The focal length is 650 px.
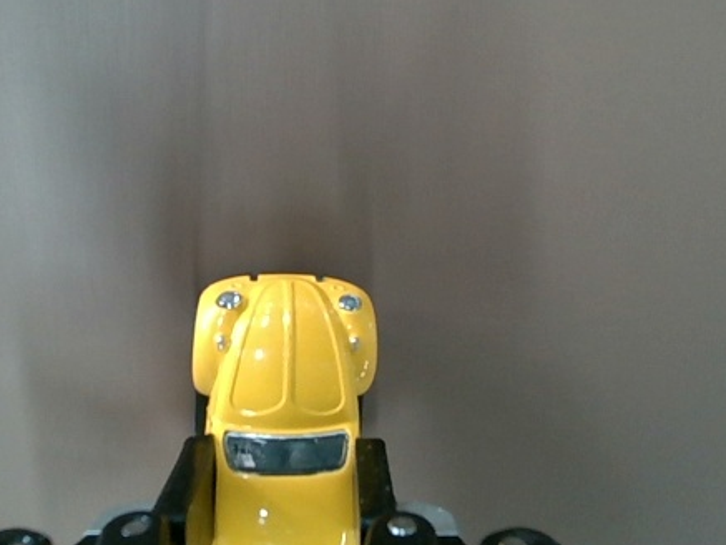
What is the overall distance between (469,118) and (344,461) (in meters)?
0.095

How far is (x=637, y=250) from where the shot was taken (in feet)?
0.651

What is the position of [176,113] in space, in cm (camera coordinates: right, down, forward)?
(-4.7, -4.0, 15.6)

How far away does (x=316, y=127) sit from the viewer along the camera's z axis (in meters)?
0.166

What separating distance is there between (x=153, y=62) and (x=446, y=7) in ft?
0.256

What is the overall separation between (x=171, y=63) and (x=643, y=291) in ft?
0.499

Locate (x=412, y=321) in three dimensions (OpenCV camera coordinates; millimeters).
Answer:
(14, 13, 184)

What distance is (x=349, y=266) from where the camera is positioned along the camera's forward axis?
0.176m

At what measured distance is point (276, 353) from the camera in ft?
0.481

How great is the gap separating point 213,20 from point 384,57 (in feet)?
0.148

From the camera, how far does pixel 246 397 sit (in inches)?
5.72

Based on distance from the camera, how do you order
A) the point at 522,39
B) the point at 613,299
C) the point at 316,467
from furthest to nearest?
the point at 613,299 > the point at 522,39 > the point at 316,467

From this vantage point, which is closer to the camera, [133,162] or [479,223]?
[133,162]

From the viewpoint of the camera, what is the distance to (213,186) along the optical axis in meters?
0.162

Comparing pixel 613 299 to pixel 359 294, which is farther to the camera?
pixel 613 299

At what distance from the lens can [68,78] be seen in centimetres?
14.8

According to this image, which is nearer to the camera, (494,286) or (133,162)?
(133,162)

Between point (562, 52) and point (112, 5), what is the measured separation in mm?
121

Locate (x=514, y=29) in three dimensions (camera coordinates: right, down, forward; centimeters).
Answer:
(4.1, -6.7, 17.5)

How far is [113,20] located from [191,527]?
0.383 ft

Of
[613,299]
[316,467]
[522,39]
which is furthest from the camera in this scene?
[613,299]

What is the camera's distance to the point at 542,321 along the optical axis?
195mm

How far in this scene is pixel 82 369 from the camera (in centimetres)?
16.3
